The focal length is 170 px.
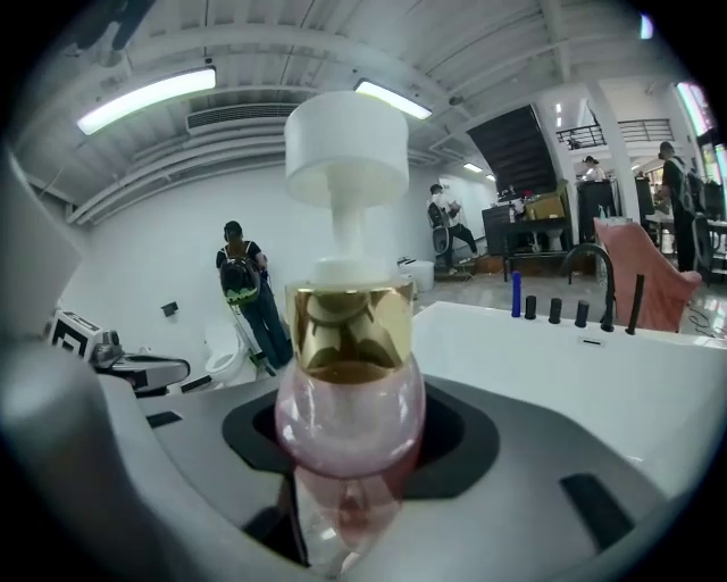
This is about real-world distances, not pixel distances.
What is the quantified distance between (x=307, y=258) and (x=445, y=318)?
2.022m

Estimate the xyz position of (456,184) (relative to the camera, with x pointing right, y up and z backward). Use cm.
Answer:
(276.2, 309.4, -427.1)

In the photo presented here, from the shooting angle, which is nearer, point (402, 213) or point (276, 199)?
point (276, 199)

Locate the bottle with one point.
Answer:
(350,398)

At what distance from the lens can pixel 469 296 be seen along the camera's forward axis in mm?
2129

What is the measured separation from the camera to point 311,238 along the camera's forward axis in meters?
2.326

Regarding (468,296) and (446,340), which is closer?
(446,340)

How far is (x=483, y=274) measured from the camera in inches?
107.15

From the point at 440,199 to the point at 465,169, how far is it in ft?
12.384

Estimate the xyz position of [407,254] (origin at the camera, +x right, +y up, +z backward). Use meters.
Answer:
(0.876, 0.688, -3.314)

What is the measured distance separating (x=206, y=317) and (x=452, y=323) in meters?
2.495

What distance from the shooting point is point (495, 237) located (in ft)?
8.216

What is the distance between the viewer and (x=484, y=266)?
8.958 ft

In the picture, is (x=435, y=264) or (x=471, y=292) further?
(x=435, y=264)

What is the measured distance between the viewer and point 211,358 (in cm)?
127.5

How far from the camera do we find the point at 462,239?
272.3 cm

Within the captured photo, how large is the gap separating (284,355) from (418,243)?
10.457 ft

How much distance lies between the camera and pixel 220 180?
1.605 m
